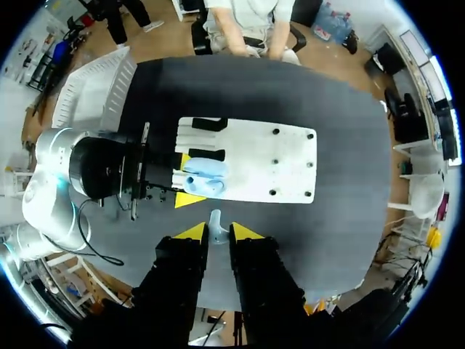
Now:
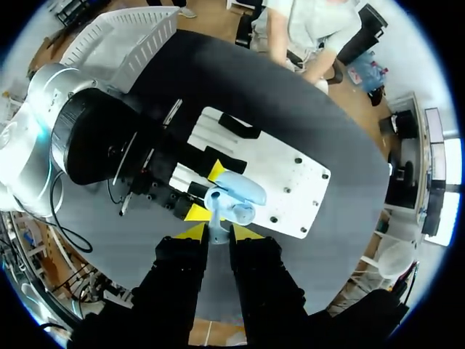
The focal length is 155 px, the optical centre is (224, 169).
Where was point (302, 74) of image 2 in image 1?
[267, 53]
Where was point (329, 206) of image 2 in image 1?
[327, 164]
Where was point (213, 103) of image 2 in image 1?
[187, 113]
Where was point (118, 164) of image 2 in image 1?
[119, 182]
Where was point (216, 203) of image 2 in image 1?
[193, 186]
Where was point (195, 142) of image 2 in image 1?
[180, 149]
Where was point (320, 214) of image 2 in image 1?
[320, 174]
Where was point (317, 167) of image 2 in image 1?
[299, 130]
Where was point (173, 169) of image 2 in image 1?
[172, 177]
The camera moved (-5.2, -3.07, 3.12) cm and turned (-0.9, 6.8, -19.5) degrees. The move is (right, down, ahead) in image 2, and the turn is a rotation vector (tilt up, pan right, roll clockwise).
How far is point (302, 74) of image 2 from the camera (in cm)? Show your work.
Same point in image 1: (267, 53)
Lens distortion: too large to triangulate
Depth by eye ~ 54.8 cm
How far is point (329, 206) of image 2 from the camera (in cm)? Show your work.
Same point in image 1: (327, 164)
Lens distortion: too large to triangulate
Depth by eye ~ 29.1 cm
